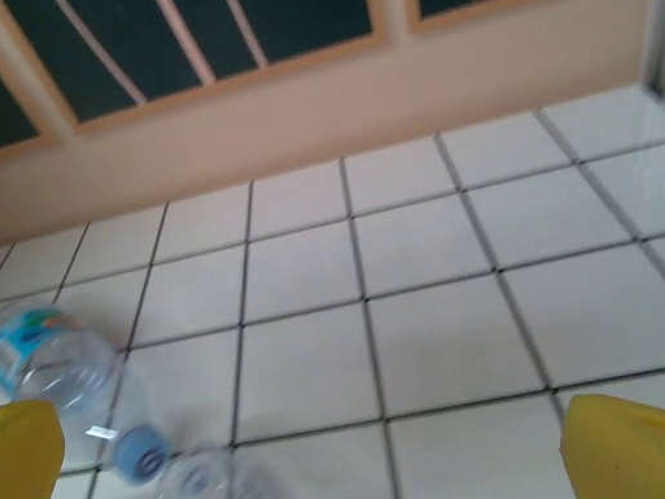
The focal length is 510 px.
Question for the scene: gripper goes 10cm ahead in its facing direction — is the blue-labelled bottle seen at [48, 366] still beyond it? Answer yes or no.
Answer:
yes
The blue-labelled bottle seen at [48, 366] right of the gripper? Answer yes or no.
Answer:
no
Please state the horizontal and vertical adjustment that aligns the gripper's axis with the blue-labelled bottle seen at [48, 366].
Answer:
left by 17.2cm, down by 16.0cm
